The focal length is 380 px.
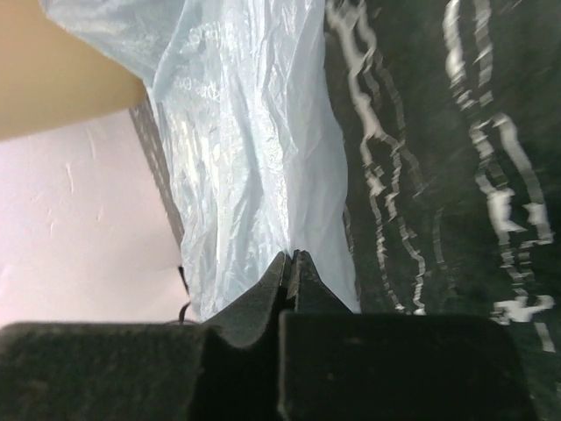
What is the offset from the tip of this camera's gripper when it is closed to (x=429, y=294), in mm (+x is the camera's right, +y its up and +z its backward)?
(66, -20, -24)

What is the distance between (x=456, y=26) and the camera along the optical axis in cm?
11.8

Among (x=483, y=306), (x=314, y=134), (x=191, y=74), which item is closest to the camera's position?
(x=483, y=306)

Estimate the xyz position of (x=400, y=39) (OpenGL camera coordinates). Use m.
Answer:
(0.045, 0.064, -0.139)

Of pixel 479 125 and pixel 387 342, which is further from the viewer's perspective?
pixel 479 125

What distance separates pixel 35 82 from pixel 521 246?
48.6cm

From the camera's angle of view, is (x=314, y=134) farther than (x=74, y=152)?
No

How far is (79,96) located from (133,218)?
16.54 inches

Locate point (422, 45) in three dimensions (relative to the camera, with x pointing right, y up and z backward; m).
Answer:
(0.051, 0.059, -0.131)

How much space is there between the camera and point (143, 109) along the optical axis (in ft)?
2.087

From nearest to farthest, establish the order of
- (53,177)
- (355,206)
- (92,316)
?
(355,206)
(53,177)
(92,316)

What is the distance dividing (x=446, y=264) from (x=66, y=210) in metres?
0.815

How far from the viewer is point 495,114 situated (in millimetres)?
116

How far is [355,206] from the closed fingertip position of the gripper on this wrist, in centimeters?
6.9

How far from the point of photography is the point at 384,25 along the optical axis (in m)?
0.144

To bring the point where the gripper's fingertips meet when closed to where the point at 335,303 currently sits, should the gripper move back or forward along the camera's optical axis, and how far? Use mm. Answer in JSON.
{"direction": "back", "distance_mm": 58}

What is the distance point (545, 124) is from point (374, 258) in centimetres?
11.6

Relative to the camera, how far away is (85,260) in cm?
82.7

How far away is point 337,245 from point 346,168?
0.042m

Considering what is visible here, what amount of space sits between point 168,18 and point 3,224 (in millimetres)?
701

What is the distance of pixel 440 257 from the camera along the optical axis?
0.160m

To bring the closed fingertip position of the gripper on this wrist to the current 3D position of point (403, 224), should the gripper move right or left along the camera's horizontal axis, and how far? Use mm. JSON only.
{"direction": "right", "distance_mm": 53}

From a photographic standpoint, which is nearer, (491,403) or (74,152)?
(491,403)

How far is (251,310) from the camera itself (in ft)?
0.286

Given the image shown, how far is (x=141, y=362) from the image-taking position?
3.2 centimetres

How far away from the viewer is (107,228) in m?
0.837

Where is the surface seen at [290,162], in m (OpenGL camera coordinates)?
(0.005, 0.022, -0.175)
